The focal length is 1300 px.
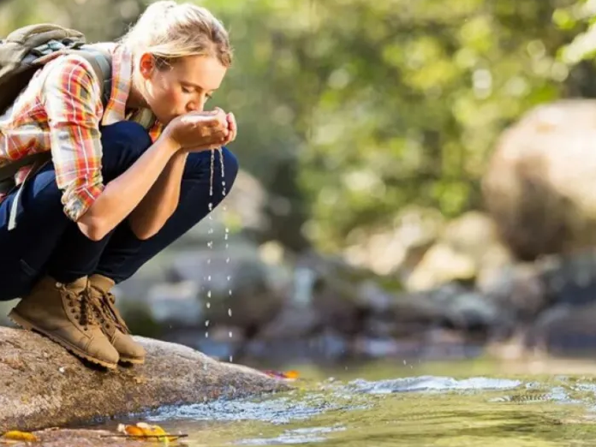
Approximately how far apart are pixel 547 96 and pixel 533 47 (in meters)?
1.42

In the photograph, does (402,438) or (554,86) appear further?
(554,86)

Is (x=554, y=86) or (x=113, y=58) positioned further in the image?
(x=554, y=86)

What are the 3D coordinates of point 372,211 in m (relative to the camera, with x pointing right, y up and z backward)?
(1.39, 0.22, -24.48)

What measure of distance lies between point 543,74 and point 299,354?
10.2 m

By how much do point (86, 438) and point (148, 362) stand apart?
0.99 meters

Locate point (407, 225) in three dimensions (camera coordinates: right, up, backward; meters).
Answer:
(1.94, -0.04, -23.14)

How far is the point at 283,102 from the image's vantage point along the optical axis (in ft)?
64.0

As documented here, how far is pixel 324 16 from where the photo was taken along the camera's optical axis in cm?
1800

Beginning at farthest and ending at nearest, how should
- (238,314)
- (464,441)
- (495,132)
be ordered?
(495,132), (238,314), (464,441)

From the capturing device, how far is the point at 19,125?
3738 mm

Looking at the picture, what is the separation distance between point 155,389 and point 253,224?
13.9 meters

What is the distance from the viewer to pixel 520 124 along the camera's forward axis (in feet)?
54.7

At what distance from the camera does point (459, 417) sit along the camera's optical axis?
12.3ft

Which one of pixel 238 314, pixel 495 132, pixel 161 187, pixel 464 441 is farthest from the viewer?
pixel 495 132

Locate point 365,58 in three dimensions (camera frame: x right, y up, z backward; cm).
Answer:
(98, 241, -1900)

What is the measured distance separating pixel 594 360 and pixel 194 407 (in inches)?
166

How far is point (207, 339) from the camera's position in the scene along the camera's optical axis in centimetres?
1135

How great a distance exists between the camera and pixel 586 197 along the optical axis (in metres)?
15.0

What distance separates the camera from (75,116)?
3.52 meters

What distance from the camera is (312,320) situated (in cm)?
1182

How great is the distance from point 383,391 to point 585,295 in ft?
26.1

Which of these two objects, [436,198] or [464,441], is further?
[436,198]
